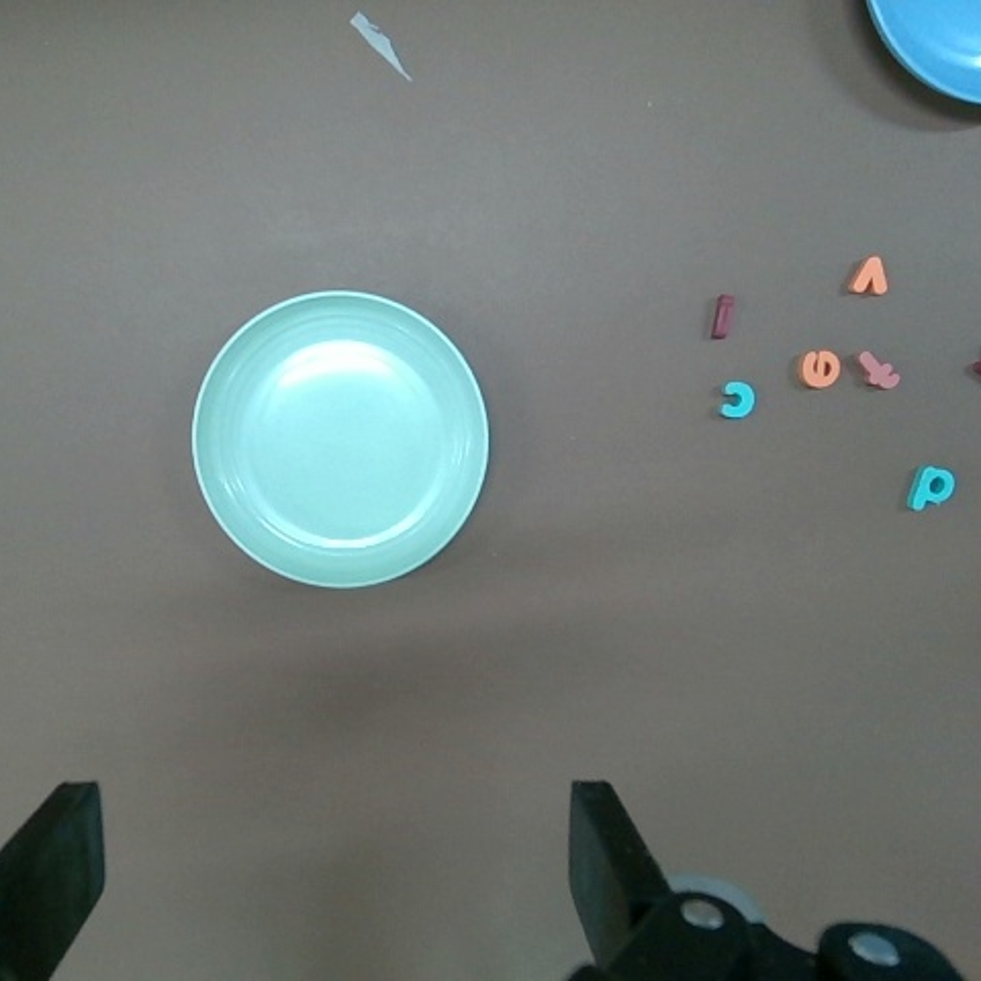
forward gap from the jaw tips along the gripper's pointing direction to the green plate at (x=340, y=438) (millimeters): 391
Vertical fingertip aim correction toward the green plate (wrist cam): up
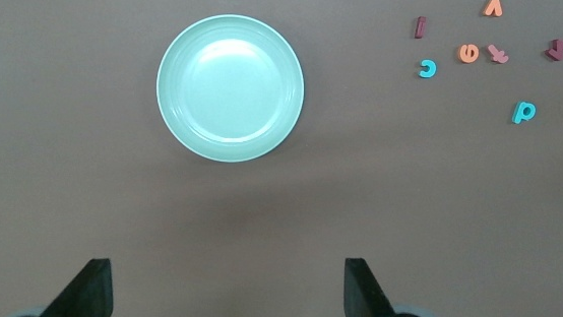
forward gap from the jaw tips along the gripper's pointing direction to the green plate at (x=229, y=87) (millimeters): 391
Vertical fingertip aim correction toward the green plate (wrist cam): up
